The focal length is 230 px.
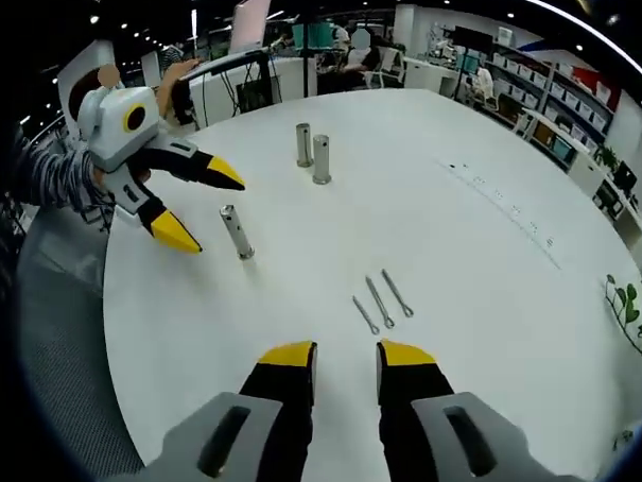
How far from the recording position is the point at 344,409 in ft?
0.439

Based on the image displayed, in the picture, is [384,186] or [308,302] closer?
[308,302]

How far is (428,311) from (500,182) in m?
0.328

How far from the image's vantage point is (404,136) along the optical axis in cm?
40.1

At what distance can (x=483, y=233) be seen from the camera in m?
0.237

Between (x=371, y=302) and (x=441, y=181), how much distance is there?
23.4 centimetres

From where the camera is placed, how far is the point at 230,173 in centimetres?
20.9

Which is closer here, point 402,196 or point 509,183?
point 402,196

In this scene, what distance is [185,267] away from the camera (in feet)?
0.711

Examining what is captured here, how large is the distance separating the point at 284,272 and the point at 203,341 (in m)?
0.103

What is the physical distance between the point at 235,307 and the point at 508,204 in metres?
0.419

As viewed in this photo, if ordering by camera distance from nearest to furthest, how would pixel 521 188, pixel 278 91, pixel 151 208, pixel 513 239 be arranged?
pixel 151 208 → pixel 513 239 → pixel 521 188 → pixel 278 91

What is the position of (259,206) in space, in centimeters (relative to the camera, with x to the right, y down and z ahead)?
(-7.7, -4.3, 27.1)

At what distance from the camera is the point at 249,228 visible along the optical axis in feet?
0.816

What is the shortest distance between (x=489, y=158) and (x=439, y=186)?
233mm

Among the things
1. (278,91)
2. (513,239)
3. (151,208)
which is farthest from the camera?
(278,91)

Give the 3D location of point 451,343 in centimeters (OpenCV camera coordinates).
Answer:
(11.4, 9.1, 15.9)

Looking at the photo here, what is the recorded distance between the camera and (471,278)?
0.198m

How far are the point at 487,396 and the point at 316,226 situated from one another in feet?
0.818

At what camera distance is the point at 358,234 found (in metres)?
0.239

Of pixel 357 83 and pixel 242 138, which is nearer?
pixel 242 138

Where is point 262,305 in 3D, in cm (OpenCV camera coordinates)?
(-5.3, 5.7, 19.1)

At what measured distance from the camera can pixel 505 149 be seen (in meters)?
0.423
